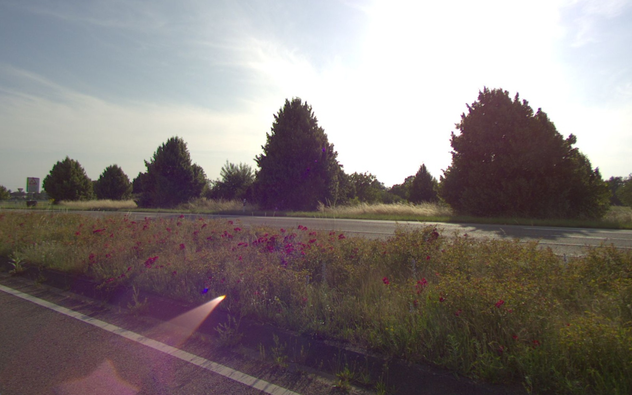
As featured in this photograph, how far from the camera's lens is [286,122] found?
31.8 metres

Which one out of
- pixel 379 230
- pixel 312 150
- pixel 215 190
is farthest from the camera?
pixel 215 190

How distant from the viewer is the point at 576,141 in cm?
2364

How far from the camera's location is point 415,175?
155 feet

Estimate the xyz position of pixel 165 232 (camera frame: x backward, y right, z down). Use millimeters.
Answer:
(-8112, -3208, 712)

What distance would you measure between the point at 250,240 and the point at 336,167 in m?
24.2

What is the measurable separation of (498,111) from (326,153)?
40.5 feet

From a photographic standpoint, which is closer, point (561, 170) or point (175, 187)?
point (561, 170)

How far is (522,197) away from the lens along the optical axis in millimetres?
22449

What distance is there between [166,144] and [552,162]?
34832 mm

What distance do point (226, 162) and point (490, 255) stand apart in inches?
2231

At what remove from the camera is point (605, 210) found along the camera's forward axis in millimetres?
23335

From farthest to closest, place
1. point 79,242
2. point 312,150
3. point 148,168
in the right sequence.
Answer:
point 148,168
point 312,150
point 79,242

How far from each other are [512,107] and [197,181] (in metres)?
29.8

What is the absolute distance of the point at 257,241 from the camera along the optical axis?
8.05 m

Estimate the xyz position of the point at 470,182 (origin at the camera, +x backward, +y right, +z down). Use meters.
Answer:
(-24.32, 9.26, -0.89)

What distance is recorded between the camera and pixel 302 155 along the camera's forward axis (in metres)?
31.1

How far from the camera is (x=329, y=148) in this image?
107ft

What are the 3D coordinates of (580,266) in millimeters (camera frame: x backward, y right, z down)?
(-4696, 2973, 751)

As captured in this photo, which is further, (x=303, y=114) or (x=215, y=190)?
(x=215, y=190)

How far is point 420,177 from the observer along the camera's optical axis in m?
46.6

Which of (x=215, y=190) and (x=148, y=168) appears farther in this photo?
(x=215, y=190)

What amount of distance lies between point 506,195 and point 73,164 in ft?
207
